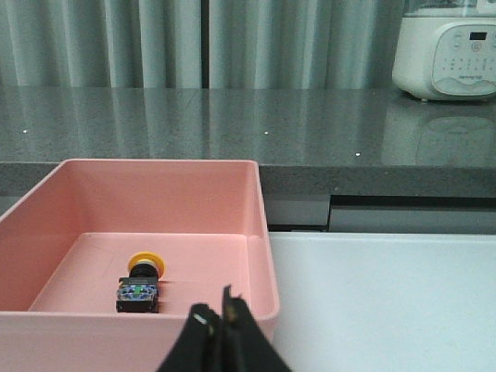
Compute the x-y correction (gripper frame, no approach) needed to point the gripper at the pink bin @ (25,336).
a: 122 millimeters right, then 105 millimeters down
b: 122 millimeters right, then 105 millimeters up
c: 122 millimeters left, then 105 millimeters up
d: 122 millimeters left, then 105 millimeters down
d: 122 millimeters left, then 105 millimeters down
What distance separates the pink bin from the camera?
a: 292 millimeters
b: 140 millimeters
a: 292 millimeters
